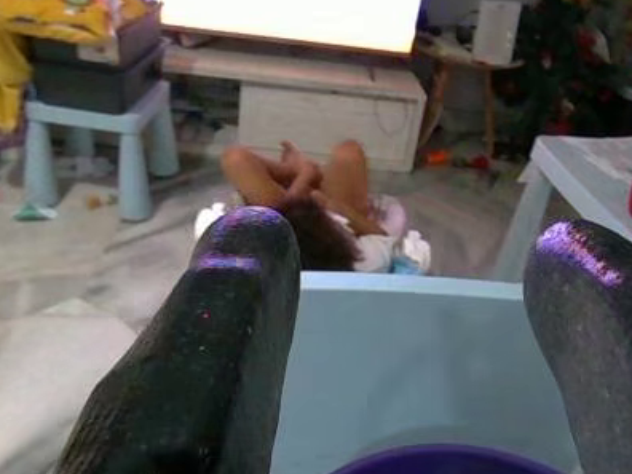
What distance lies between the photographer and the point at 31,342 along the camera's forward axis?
129.3cm

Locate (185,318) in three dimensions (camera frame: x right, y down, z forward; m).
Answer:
(-0.013, 0.008, 0.069)

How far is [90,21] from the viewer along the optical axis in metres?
1.353

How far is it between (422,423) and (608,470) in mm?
485

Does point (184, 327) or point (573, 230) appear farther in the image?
point (573, 230)

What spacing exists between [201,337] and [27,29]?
1.490 metres

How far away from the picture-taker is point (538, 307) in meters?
0.098

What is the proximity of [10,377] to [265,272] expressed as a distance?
4.182 ft

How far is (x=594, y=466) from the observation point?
7.7cm

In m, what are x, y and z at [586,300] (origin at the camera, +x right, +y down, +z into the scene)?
(0.034, 0.008, 0.079)

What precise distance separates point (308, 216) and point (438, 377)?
51.5 centimetres

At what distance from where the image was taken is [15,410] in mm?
1157

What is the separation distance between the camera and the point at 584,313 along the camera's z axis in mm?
79

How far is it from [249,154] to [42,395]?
22.19 inches

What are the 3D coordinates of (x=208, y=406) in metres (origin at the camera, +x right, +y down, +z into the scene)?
(-0.009, 0.015, 0.060)

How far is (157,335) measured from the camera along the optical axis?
0.068m

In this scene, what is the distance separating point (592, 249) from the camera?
0.085 m

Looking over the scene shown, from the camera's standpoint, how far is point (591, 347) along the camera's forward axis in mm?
76

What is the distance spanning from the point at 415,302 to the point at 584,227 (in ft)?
1.323
